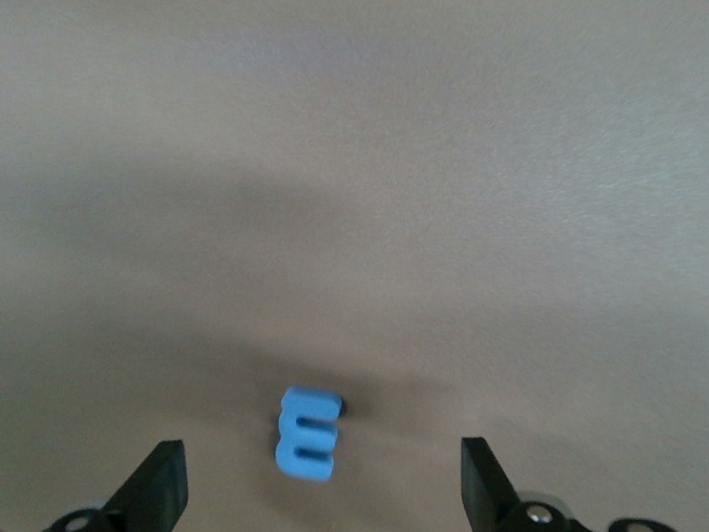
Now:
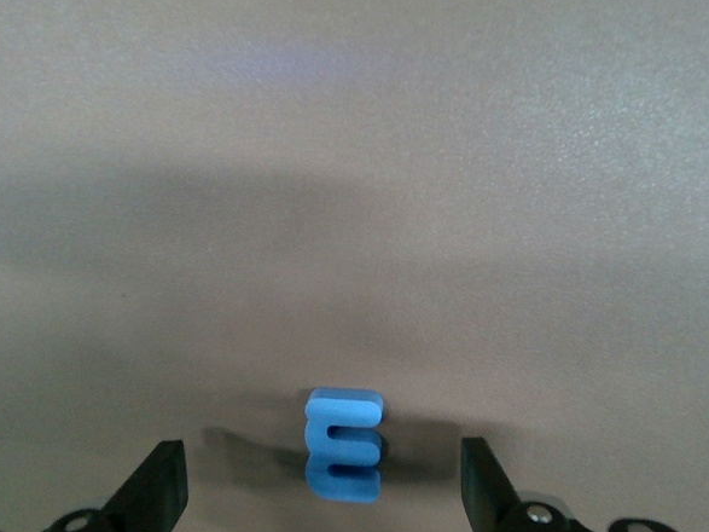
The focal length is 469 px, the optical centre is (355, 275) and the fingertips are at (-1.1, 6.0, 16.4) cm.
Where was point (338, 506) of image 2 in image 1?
[299, 482]
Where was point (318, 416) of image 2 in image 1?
[290, 408]
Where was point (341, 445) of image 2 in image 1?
[306, 433]
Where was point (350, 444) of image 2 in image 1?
[313, 433]
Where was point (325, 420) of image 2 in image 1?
[295, 412]
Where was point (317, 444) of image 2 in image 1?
[287, 431]
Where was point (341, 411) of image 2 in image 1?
[308, 406]
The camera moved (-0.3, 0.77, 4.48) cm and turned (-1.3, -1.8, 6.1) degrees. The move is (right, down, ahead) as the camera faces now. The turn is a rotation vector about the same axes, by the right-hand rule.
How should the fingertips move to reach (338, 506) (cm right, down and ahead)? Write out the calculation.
Same point in image 1: (299, 482)
Lens distortion: small
With the camera's turn undone = (299, 482) rotated by (1.3, 1.8, -6.1) degrees = (336, 473)
Shift in y = 473 − 506 = -33 px
Pixels from centre = 473 − 275 = 198 px
Depth = (focal length × move down − pixels from centre × move ahead) / shift = (469 × 0.77 − 198 × 4.48) / (-33) = (361.13 − 887.04) / (-33) = -525.91 / (-33) = 15.9 cm
Right of the camera = (x − centre x) × depth / focal length = (338 − 355) × 15.9 / 469 = -0.6 cm
Down from the camera = (y − centre y) × depth / focal length = (506 − 275) × 15.9 / 469 = 7.8 cm
From the fingertips = (right, down, depth) − fingertips = (-0.6, 7.8, 15.9) − (-1.1, 6.0, 16.4) = (0.5, 1.8, -0.5) cm
If I closed now, would that point be between the fingertips? no
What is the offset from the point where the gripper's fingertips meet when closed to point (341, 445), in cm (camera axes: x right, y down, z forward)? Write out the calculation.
Same point in image 1: (306, 433)
Lens distortion: small
With the camera's turn undone = (306, 433) rotated by (1.3, 1.8, -6.1) degrees = (337, 424)
Shift in y = 424 − 445 = -21 px
Pixels from centre = 424 − 275 = 149 px
Depth = (focal length × move down − pixels from centre × move ahead) / shift = (469 × 0.77 − 149 × 4.48) / (-21) = (361.13 − 667.52) / (-21) = -306.39 / (-21) = 14.6 cm
Right of the camera = (x − centre x) × depth / focal length = (341 − 355) × 14.6 / 469 = -0.4 cm
Down from the camera = (y − centre y) × depth / focal length = (445 − 275) × 14.6 / 469 = 5.3 cm
From the fingertips = (right, down, depth) − fingertips = (-0.4, 5.3, 14.6) − (-1.1, 6.0, 16.4) = (0.7, -0.7, -1.8) cm
If I closed now, would that point be between the fingertips? yes
